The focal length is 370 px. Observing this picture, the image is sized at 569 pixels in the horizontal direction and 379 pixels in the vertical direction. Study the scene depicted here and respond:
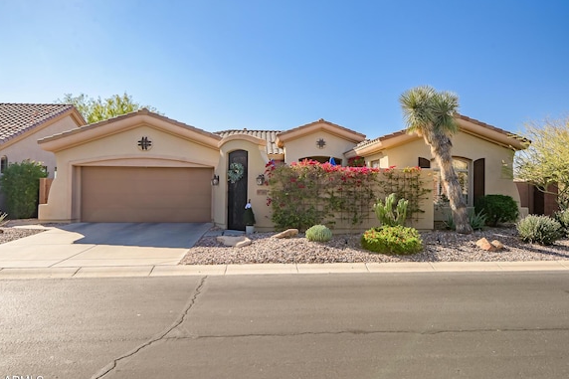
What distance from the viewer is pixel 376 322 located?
15.6ft

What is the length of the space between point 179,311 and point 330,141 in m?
14.5

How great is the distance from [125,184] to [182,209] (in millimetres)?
2367

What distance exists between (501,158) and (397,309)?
39.7 ft

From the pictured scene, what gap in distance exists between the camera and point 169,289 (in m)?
6.26

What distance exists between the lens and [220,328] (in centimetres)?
460

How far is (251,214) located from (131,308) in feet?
20.4

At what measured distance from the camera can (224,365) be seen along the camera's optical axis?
12.1ft

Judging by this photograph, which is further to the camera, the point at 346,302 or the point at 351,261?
the point at 351,261

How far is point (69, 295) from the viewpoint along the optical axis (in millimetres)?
5926

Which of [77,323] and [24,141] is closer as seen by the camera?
[77,323]

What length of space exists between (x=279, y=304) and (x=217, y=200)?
8068 millimetres

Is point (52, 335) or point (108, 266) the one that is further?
point (108, 266)

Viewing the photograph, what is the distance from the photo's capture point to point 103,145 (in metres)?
14.1

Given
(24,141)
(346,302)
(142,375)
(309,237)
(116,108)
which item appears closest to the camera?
(142,375)

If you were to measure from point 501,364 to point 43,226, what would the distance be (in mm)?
14153

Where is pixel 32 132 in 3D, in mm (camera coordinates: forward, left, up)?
(17987, 12176, 2740)

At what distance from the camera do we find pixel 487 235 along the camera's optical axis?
11.0 m

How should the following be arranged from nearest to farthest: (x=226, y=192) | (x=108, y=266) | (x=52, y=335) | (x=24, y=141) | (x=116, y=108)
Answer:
(x=52, y=335) < (x=108, y=266) < (x=226, y=192) < (x=24, y=141) < (x=116, y=108)

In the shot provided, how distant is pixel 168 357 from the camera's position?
3852mm

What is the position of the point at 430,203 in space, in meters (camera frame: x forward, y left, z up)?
(11.96, -4.76, -0.46)

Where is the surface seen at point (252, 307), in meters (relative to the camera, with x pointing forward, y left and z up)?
(5.37, 0.47, -1.72)

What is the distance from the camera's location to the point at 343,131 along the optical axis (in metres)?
18.3
